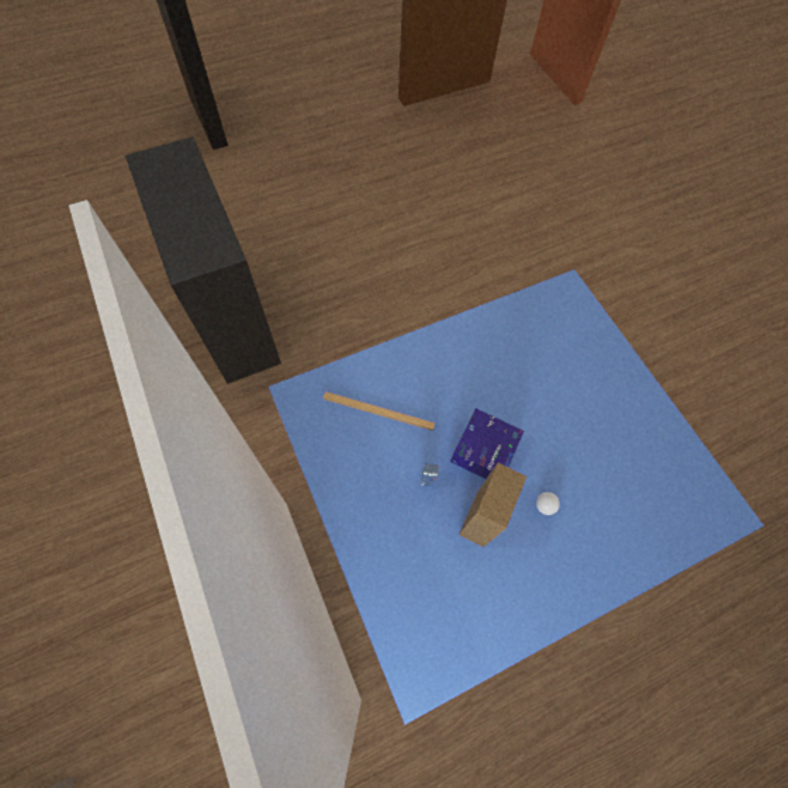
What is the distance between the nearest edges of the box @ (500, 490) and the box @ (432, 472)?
Around 0.081 metres.
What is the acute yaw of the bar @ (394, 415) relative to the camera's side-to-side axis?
Around 17 deg.
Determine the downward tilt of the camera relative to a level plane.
Around 65 deg.
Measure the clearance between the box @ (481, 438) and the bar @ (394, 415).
Around 0.059 metres.
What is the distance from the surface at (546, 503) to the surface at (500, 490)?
Around 0.196 metres.
